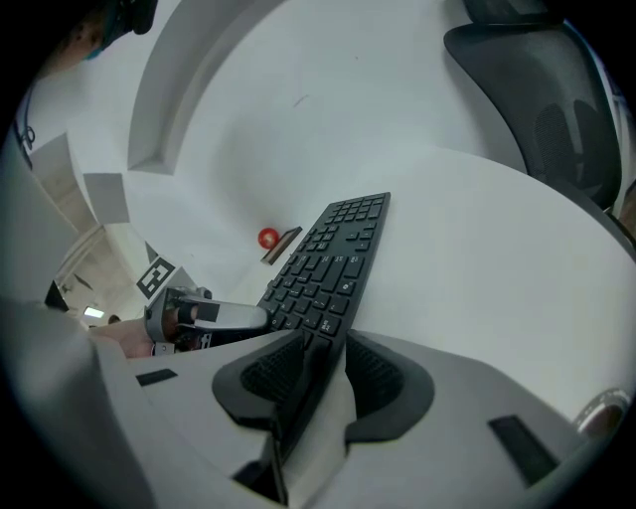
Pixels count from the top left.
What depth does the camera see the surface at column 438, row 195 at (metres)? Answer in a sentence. The z-distance from the camera to the surface at column 438, row 195 is 0.172 m.
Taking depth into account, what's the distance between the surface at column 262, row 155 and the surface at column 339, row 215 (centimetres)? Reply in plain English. Straight-line distance, the surface at column 262, row 155 to the surface at column 339, row 215: 36.7 cm.
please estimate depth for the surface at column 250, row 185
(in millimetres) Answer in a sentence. The surface at column 250, row 185 appears at a camera distance of 475 mm.
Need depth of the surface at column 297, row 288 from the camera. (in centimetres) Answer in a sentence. The distance from the camera to the surface at column 297, row 288 is 15.6 cm.
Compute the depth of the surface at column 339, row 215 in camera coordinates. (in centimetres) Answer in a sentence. The range from the camera to the surface at column 339, row 215 is 22.4 cm.
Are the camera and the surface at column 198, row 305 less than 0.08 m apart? Nope.
